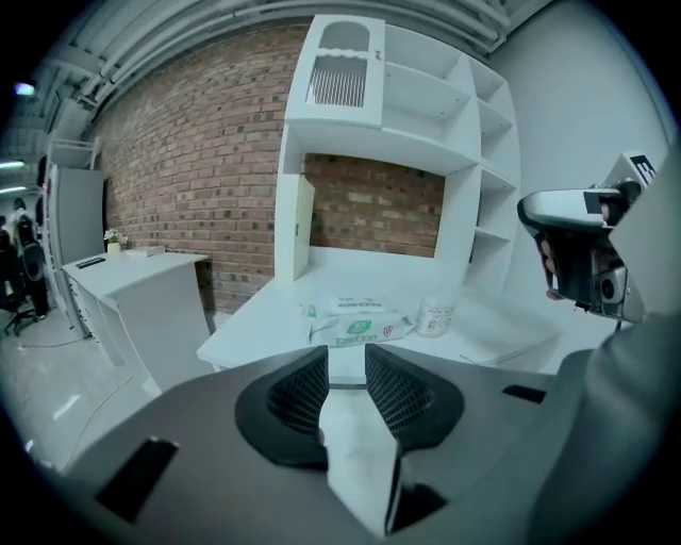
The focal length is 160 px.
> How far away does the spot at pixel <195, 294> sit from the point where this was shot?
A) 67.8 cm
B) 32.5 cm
A
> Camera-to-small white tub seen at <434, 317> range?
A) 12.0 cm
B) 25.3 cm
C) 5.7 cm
B
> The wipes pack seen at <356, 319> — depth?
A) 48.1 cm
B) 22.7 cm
B
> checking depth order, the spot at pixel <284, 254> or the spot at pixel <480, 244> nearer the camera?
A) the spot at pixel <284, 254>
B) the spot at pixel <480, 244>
A
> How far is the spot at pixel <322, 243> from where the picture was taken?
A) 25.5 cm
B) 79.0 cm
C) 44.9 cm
B
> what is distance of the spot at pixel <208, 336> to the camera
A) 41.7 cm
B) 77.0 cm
B
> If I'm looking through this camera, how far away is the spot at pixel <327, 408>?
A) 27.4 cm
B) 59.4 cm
A
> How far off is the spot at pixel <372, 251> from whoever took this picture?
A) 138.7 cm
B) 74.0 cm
B
